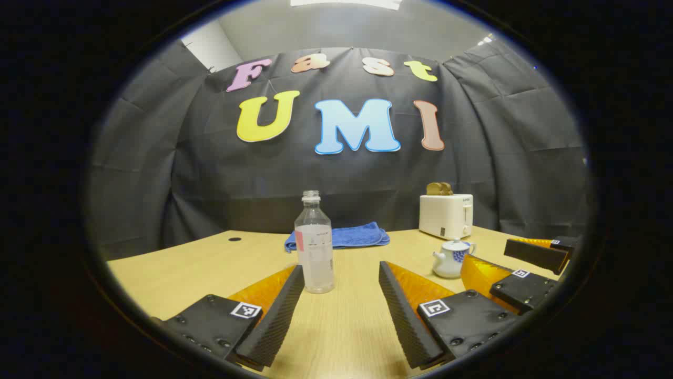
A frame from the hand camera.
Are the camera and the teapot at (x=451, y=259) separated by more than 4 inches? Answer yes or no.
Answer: yes
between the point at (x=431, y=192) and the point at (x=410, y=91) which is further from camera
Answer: Farther: the point at (x=410, y=91)
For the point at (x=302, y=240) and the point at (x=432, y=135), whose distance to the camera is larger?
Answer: The point at (x=432, y=135) is more distant.
